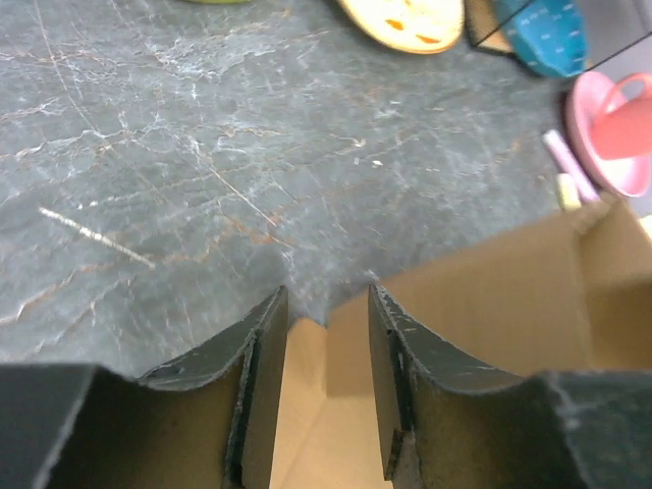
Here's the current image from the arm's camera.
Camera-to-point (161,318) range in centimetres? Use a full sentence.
By my estimate, point (161,318) is 24.1 centimetres from the camera.
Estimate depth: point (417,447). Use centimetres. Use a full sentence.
The depth of point (417,447) is 6.5 centimetres.
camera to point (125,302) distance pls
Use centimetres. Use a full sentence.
The depth at point (125,302) is 23.3 centimetres.
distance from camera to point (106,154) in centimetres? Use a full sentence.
Point (106,154) is at a depth of 24.5 centimetres.
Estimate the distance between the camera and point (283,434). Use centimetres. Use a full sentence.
Point (283,434) has a depth from the camera of 26.1 centimetres.
